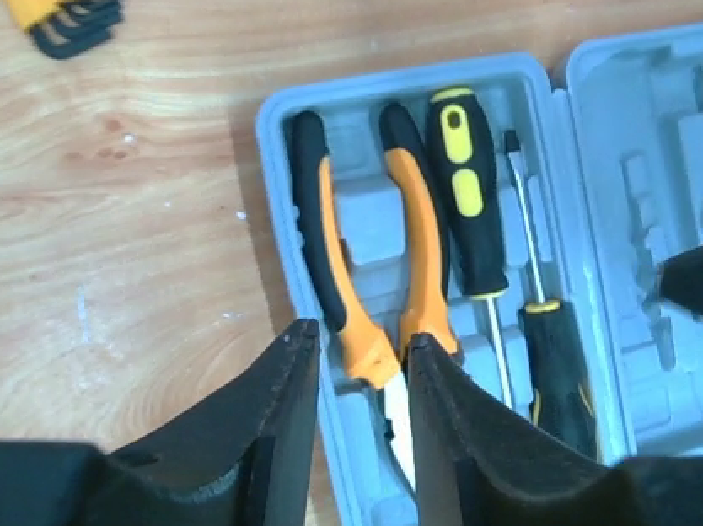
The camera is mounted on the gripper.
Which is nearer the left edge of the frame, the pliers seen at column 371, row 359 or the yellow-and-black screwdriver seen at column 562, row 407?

the pliers

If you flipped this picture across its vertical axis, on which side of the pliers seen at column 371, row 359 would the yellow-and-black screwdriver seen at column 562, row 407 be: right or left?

left

